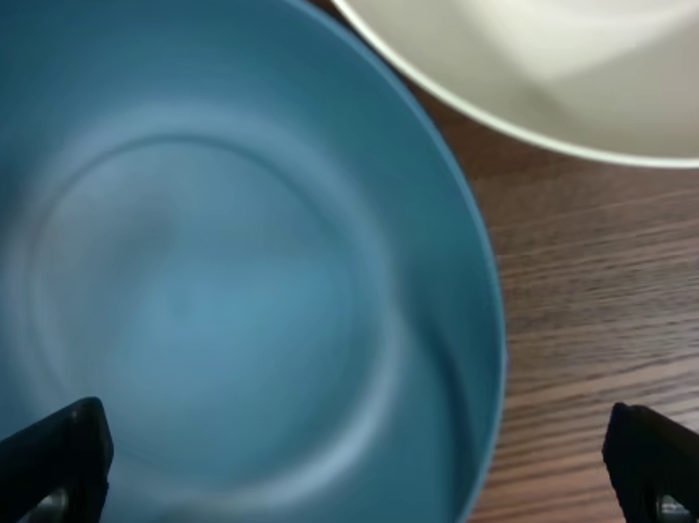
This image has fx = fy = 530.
Taken left-right from the claw, the blue bowl at pixel column 171, row 236 is located 6.9 cm to the left.
Seen from the camera, the blue bowl at pixel column 171, row 236 lies at a depth of 18.0 cm.
